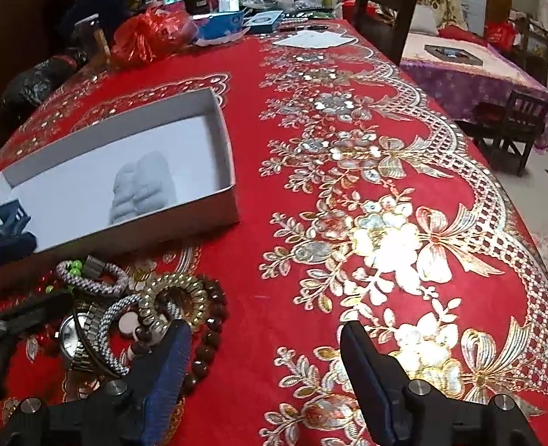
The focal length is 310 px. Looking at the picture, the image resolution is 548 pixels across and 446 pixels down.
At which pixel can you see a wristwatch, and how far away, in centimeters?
[78, 333], 15.0 centimeters

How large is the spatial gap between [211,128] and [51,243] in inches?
8.29

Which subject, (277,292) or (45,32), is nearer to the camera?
(277,292)

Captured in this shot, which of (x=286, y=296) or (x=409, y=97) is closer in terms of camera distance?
(x=286, y=296)

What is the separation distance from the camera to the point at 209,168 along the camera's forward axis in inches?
10.99

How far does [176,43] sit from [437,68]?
1.38 meters

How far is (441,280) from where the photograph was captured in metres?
0.18

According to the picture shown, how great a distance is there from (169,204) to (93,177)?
0.543 ft

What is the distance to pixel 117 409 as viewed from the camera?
61 millimetres

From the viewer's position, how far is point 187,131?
0.34 m

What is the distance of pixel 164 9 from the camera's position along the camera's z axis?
0.77 meters

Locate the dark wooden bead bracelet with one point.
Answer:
[215, 318]

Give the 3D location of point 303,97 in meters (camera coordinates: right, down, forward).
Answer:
(0.038, -0.161, 0.371)

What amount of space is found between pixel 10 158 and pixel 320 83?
1.890ft

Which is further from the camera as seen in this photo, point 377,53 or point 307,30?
point 307,30

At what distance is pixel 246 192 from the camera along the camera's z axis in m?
0.25

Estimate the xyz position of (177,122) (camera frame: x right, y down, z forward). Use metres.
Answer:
(-0.119, -0.128, 0.358)

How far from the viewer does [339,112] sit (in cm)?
33.5

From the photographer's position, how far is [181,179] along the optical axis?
275 mm
